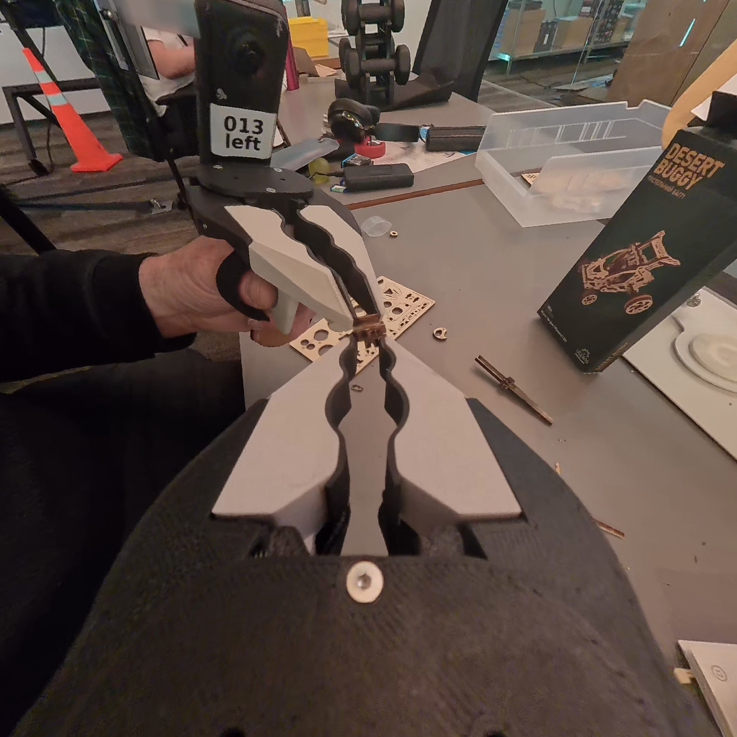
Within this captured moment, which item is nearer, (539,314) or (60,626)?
(60,626)

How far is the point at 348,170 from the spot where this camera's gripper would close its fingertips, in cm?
56.9

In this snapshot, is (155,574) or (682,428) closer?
(155,574)

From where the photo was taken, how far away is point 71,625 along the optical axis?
19.5 cm

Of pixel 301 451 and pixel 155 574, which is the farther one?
pixel 301 451

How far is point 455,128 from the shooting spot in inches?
27.55

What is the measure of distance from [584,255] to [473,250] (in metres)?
0.180

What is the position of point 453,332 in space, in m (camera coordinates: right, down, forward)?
(0.099, -0.041, 0.361)

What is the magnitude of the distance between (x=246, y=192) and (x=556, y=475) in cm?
20.3

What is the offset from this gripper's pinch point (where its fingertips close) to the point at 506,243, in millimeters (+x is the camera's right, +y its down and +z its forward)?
(210, -176, 319)

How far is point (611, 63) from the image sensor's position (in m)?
3.761

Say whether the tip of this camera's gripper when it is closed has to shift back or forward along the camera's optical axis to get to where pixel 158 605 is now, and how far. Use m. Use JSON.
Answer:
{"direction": "back", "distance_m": 0.103}

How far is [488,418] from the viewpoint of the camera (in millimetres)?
87

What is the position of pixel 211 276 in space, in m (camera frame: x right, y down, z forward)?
(-0.101, -0.059, 0.199)

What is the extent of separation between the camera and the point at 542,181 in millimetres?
432

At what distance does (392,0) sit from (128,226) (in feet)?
6.590

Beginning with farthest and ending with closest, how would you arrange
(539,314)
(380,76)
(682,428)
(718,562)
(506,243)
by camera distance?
(380,76), (506,243), (539,314), (682,428), (718,562)

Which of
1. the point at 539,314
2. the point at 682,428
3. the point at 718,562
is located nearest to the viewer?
the point at 718,562

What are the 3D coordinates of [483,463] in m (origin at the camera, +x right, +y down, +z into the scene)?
(0.027, 0.023, 0.074)

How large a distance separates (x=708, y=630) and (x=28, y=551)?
41.8 cm

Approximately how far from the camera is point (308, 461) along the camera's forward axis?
7.4 cm

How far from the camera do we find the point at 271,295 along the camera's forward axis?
0.173 m

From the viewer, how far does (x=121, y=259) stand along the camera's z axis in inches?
9.59

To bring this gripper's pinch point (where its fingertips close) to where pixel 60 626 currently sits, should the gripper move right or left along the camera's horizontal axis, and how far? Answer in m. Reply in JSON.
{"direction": "left", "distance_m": 0.188}

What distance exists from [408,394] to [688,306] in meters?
0.431

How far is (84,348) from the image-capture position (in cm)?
25.7

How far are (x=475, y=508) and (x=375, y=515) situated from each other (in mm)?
200
